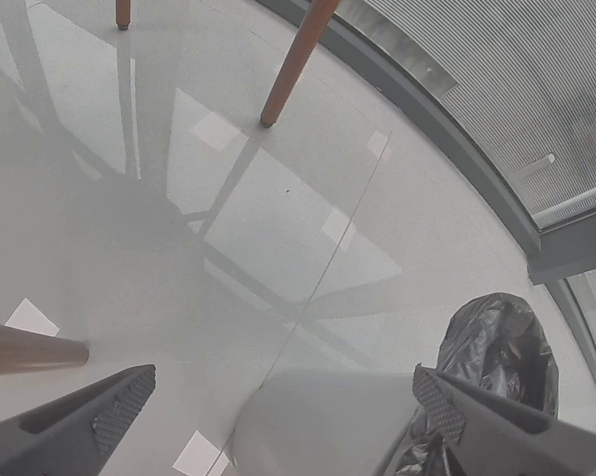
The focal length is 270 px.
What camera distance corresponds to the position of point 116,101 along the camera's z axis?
330 mm

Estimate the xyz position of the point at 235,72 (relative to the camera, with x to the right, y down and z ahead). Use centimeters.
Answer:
(-11.1, -30.4, 44.8)

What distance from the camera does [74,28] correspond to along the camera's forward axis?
1.065ft

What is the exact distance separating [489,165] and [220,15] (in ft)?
2.67

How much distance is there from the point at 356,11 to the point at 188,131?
57.3 centimetres

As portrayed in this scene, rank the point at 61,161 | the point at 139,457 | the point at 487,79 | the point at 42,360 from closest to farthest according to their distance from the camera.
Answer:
the point at 42,360 → the point at 139,457 → the point at 61,161 → the point at 487,79

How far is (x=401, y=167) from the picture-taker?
0.57 m

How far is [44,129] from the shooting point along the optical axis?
0.27 metres

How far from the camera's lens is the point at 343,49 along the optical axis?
60.5 centimetres

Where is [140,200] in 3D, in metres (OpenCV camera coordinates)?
(-0.196, -0.047, 0.309)

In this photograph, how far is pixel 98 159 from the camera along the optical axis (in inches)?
11.66

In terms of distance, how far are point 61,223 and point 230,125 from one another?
28.0cm

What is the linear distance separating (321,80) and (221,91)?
9.65 inches

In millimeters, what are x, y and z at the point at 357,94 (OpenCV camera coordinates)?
(143, -335, 594)

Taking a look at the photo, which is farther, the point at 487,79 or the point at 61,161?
the point at 487,79

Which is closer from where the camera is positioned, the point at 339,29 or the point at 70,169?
the point at 70,169

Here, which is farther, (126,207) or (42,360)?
(126,207)

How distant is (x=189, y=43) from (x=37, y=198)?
0.38 m

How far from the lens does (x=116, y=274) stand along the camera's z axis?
27.1 cm

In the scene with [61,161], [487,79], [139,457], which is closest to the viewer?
[139,457]

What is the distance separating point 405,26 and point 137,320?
82.1 centimetres

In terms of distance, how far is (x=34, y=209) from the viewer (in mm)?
240

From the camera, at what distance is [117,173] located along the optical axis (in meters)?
0.30
